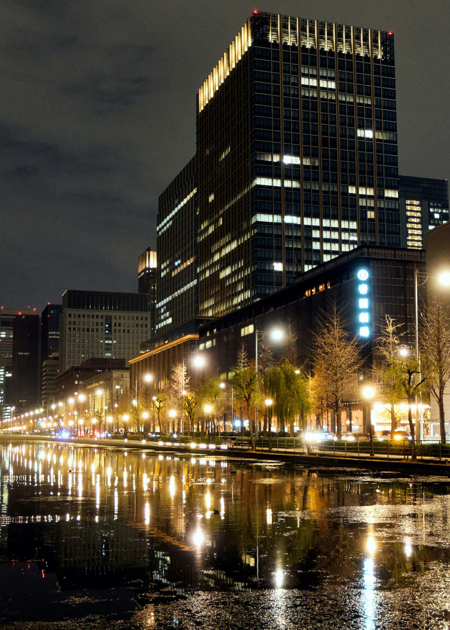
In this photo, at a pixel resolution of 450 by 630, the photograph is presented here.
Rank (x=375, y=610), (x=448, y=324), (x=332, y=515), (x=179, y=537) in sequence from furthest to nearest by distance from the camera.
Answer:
(x=448, y=324) > (x=332, y=515) > (x=179, y=537) > (x=375, y=610)

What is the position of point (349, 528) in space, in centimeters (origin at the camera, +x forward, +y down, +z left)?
(1618, 481, -280)

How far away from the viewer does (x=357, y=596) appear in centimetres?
976

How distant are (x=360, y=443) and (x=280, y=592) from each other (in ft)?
150

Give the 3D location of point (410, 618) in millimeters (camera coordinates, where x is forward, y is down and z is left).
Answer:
(8644, 3652, -2236)

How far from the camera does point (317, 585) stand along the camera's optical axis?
1052 cm

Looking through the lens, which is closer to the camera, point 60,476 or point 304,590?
point 304,590

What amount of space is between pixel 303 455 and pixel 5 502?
33644mm

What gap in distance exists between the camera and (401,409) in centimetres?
6991

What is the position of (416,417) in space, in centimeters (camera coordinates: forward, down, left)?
(4718, 670, -1258)

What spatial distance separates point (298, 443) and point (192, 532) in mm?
53789

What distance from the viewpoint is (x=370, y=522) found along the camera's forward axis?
17240 mm

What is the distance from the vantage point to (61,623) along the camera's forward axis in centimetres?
852

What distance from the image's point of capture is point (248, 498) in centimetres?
2342

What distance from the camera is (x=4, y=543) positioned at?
577 inches

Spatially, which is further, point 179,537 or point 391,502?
point 391,502

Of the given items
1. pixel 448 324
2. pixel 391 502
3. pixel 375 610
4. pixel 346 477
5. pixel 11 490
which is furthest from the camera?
pixel 448 324

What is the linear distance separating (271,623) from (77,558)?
208 inches

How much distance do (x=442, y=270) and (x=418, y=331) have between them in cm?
1443

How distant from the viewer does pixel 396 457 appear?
48.9 metres

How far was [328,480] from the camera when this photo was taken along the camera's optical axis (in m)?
32.5

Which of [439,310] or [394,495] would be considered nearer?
[394,495]

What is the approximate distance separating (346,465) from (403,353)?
12.7 meters
